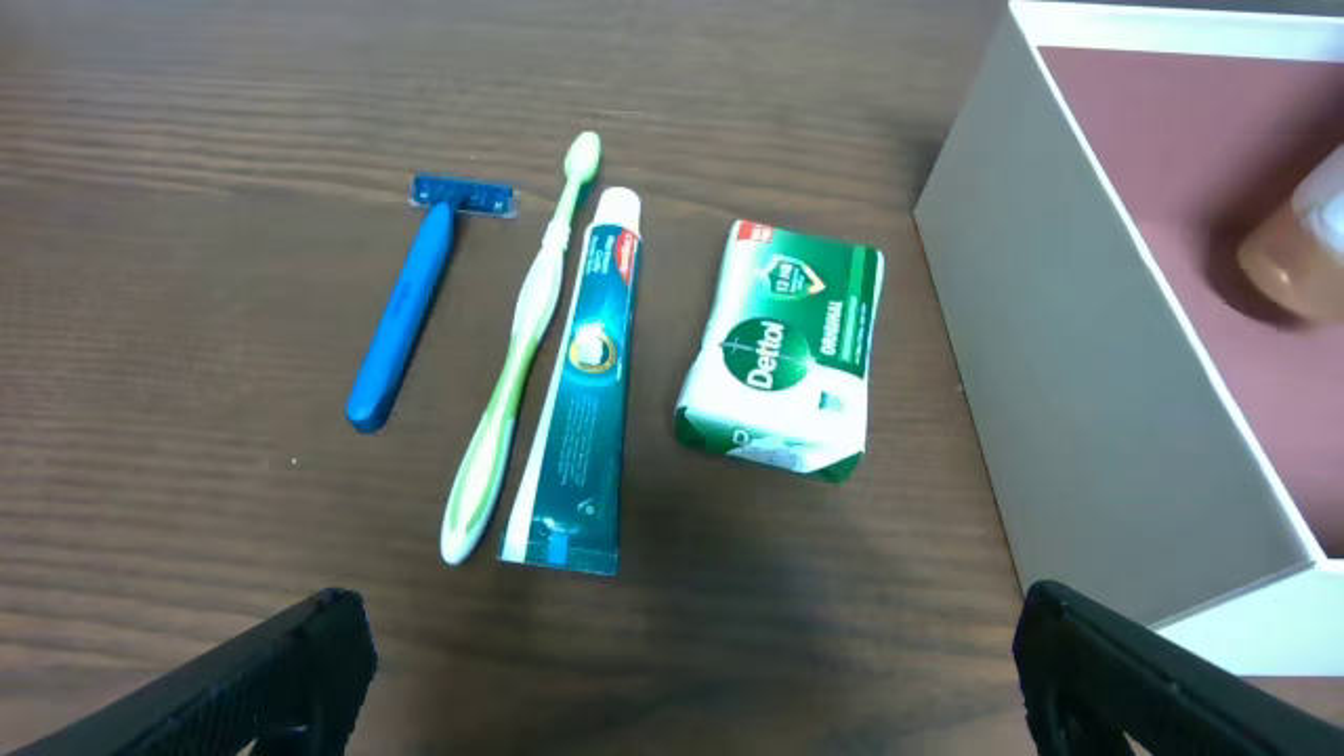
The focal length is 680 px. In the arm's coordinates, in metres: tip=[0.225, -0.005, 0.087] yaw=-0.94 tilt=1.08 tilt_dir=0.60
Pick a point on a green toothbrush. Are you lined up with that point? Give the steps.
Green toothbrush: pixel (477, 481)
Where the gripper would land, going straight down: (644, 732)
Gap right in the picture ≈ -0.052 m
Gap up in the picture ≈ 0.066 m
Picture right, in the arm's axes = (cos(yaw), sin(yaw)) = (cos(-0.94), sin(-0.94)) = (0.590, -0.808)
Picture up, in the arm's axes = (-sin(yaw), cos(yaw)) = (0.808, 0.590)
Move = gap right * picture right + gap up * picture up = -0.052 * (0.590, -0.808) + 0.066 * (0.808, 0.590) = (0.023, 0.081) m
Goal = tip + move = (0.225, -0.005) + (0.023, 0.081) = (0.248, 0.076) m
Length of the move = sqrt(0.023^2 + 0.081^2) = 0.084 m
Lined up (within 0.02 m)? 0.084 >= 0.02, so no
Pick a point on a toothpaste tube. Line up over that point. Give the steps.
Toothpaste tube: pixel (561, 517)
Where the gripper would land, going straight down: (644, 732)
Gap right in the picture ≈ -0.026 m
Gap up in the picture ≈ 0.054 m
Picture right, in the arm's axes = (cos(yaw), sin(yaw)) = (cos(-0.94), sin(-0.94)) = (0.590, -0.808)
Picture up, in the arm's axes = (-sin(yaw), cos(yaw)) = (0.808, 0.590)
Move = gap right * picture right + gap up * picture up = -0.026 * (0.590, -0.808) + 0.054 * (0.808, 0.590) = (0.028, 0.053) m
Goal = tip + move = (0.225, -0.005) + (0.028, 0.053) = (0.253, 0.048) m
Length of the move = sqrt(0.028^2 + 0.053^2) = 0.060 m
Lined up already (within 0.02 m)? 0.060 >= 0.02, so no
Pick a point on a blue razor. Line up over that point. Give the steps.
Blue razor: pixel (450, 196)
Where the gripper would land, going straight down: (644, 732)
Gap right in the picture ≈ -0.085 m
Gap up in the picture ≈ 0.190 m
Picture right, in the arm's axes = (cos(yaw), sin(yaw)) = (cos(-0.94), sin(-0.94)) = (0.590, -0.808)
Picture up, in the arm's axes = (-sin(yaw), cos(yaw)) = (0.808, 0.590)
Move = gap right * picture right + gap up * picture up = -0.085 * (0.590, -0.808) + 0.190 * (0.808, 0.590) = (0.103, 0.181) m
Goal = tip + move = (0.225, -0.005) + (0.103, 0.181) = (0.328, 0.176) m
Length of the move = sqrt(0.103^2 + 0.181^2) = 0.208 m
Lined up already (within 0.02 m)? 0.208 >= 0.02, so no
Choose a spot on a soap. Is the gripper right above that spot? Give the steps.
Soap: pixel (771, 406)
Where the gripper would land, going straight down: (644, 732)
Gap right in the picture ≈ 0.034 m
Gap up in the picture ≈ 0.083 m
Picture right, in the arm's axes = (cos(yaw), sin(yaw)) = (cos(-0.94), sin(-0.94)) = (0.590, -0.808)
Picture up, in the arm's axes = (-sin(yaw), cos(yaw)) = (0.808, 0.590)
Move = gap right * picture right + gap up * picture up = 0.034 * (0.590, -0.808) + 0.083 * (0.808, 0.590) = (0.087, 0.021) m
Goal = tip + move = (0.225, -0.005) + (0.087, 0.021) = (0.312, 0.016) m
Length of the move = sqrt(0.087^2 + 0.021^2) = 0.089 m
Lined up (within 0.02 m)? 0.089 >= 0.02, so no
